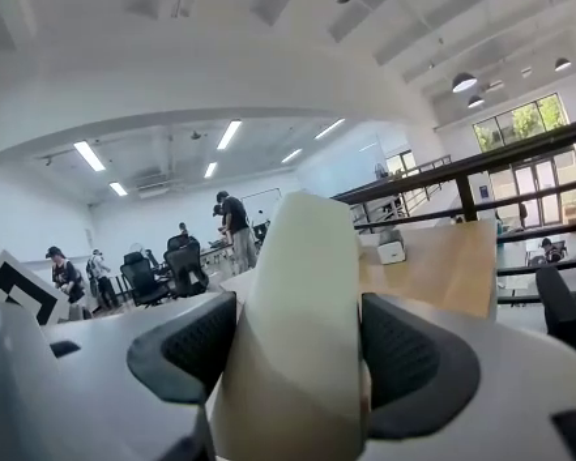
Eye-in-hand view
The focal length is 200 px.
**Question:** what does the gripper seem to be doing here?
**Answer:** it seems to be gripping a pale, elongated object, maybe to pick it up or move it.

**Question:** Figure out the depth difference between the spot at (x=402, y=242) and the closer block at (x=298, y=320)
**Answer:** The range offset of the spot at (x=402, y=242) beyond the block at (x=298, y=320) is 0.600 meters.

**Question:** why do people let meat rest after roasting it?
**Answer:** resting helps the meat hold on to its juices when it's sliced.

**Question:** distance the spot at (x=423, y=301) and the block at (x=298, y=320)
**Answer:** As the crow flies, the spot at (x=423, y=301) to the block at (x=298, y=320) is 0.474 meters.

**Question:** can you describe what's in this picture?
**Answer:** a gripper with dark pads holds a pale, long object in a bright, white-walled workspace with office chairs, a railing and a few people in the background.

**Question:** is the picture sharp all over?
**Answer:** no, it's a bit soft and hazy, with some blur near the bottom edge.

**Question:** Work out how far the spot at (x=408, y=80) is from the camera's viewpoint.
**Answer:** The distance from the camera to the spot at (x=408, y=80) comes out to 3.665 meters.

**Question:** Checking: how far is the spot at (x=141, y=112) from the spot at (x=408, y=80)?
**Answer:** The spot at (x=141, y=112) and the spot at (x=408, y=80) sit about 5.712 meters from each other.

